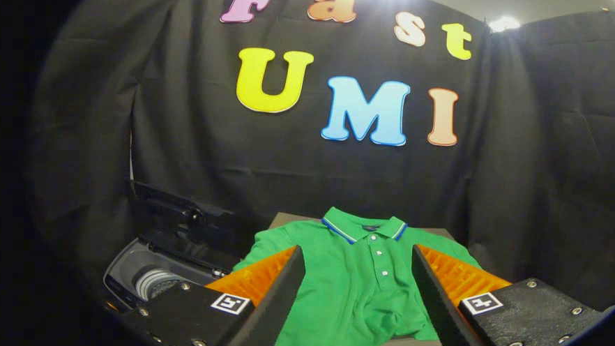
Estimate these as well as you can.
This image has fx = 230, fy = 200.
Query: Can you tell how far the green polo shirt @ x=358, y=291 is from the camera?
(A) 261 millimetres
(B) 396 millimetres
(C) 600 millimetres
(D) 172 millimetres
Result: A
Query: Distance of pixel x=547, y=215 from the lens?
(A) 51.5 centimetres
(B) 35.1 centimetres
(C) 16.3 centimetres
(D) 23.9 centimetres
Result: A
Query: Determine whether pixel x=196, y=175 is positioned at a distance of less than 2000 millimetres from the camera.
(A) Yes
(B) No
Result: A
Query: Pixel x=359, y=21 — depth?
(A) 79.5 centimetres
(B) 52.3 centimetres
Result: A
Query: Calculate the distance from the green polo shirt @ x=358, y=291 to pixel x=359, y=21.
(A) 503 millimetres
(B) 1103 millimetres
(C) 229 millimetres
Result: B
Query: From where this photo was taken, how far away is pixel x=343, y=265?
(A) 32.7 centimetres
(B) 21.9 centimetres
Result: A
